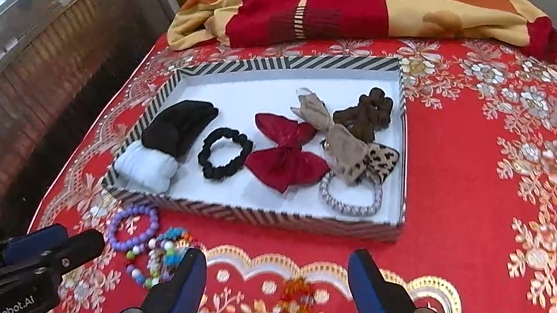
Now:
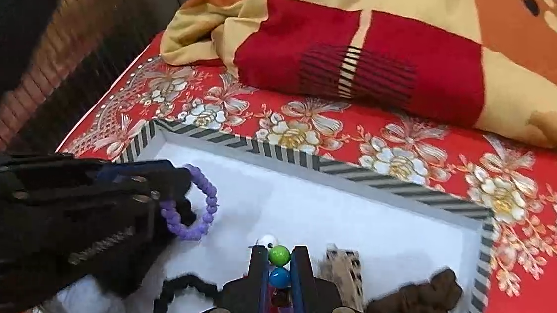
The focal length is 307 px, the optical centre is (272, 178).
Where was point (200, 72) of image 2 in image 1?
[201, 49]
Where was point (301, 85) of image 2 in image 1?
[272, 38]
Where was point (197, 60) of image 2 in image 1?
[197, 42]
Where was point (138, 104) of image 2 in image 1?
[159, 76]
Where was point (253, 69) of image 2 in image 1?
[239, 36]
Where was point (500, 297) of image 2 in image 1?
[426, 110]
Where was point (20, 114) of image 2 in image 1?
[57, 104]
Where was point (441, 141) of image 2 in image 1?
[367, 47]
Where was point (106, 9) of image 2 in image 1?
[115, 24]
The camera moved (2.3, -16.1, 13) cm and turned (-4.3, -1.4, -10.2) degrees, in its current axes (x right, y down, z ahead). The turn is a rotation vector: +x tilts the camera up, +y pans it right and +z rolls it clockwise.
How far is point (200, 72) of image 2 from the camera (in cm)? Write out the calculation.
In image 1: (201, 49)
Lens distortion: too large to triangulate
Depth by eye ≈ 39.2 cm
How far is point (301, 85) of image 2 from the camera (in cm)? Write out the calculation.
In image 1: (272, 38)
Lens distortion: too large to triangulate
Depth by eye ≈ 31.1 cm
